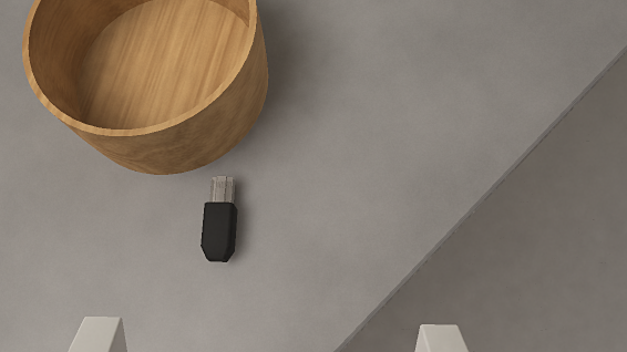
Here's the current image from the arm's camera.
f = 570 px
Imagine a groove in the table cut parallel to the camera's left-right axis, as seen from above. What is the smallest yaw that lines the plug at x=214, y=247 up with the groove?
88°.
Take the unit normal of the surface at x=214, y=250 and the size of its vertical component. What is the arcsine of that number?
66°.
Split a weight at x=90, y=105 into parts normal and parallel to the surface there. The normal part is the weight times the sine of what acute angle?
90°.
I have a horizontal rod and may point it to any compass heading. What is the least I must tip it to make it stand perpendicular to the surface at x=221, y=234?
90°.
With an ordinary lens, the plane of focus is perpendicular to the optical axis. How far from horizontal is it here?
20°.
